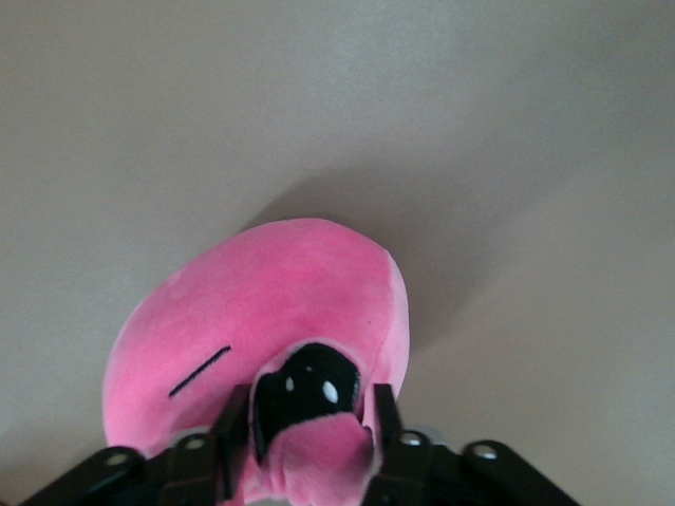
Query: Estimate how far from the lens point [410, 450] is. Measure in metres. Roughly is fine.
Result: 0.11
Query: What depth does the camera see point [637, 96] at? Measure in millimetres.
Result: 253
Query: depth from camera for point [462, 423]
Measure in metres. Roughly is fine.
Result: 0.33
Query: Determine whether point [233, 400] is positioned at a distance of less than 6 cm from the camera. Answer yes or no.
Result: no
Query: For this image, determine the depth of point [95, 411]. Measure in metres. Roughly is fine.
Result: 0.35
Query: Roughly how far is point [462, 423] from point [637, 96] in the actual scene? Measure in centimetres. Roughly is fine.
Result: 26
